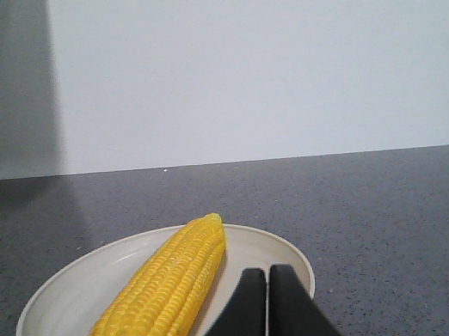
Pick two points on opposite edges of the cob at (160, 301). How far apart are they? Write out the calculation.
Real size ≈ 4.8 cm
Endpoints: (131, 278), (191, 326)
Size in the image = √((191 − 131)² + (326 − 278)²) = 77 px
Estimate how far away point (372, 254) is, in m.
0.373
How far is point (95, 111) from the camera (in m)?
0.649
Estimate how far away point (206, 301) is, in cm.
31.5
